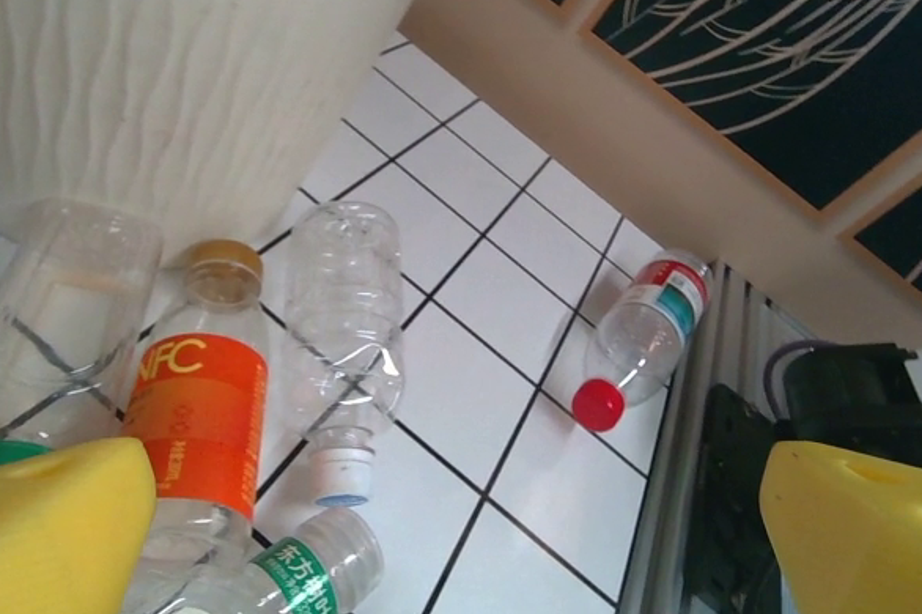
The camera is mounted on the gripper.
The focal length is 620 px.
> how far from the orange-capped bottle are the gripper tips right now
(Unit: millimeters)
192
